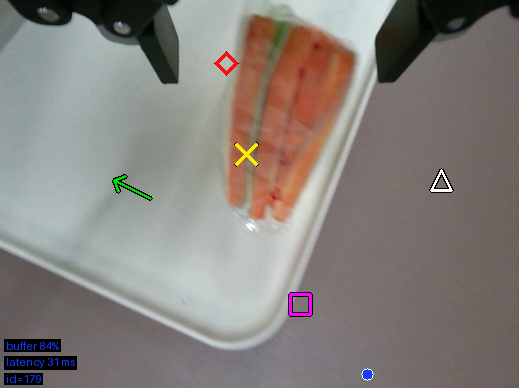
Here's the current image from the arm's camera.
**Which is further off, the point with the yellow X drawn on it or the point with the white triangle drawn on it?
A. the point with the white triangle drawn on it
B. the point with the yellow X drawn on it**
A

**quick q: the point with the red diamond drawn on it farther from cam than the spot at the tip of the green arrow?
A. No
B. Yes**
B

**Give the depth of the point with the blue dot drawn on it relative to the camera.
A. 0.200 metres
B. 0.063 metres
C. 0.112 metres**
A

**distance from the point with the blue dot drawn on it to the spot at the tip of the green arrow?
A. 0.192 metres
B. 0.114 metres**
A

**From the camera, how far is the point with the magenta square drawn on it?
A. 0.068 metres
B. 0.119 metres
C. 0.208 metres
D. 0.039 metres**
C

